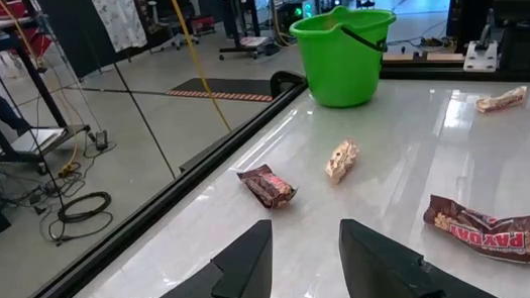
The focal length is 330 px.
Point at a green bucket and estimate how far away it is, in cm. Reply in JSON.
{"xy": [341, 36], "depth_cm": 47.1}
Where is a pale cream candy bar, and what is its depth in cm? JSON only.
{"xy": [488, 104], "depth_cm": 47.4}
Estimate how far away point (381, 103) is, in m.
0.557
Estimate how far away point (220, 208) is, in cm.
38.6
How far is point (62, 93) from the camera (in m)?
3.457
